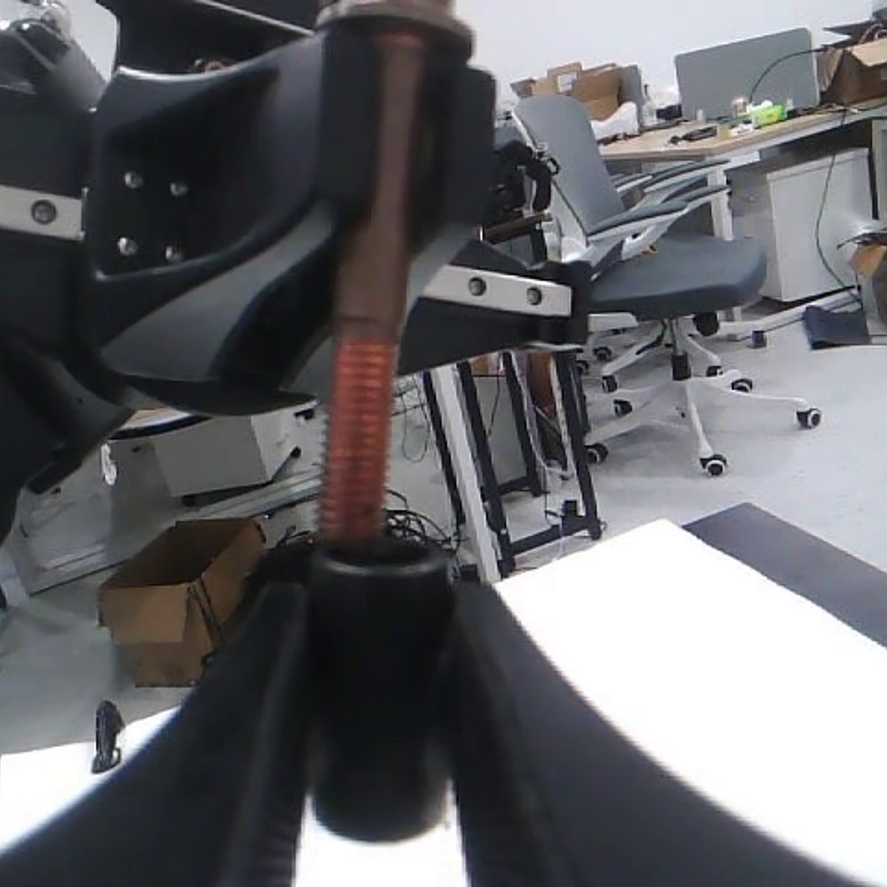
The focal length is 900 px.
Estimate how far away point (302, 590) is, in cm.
11.4
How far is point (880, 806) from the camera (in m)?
0.48
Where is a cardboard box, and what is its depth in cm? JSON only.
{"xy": [169, 605], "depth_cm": 203.1}
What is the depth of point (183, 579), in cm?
228.8
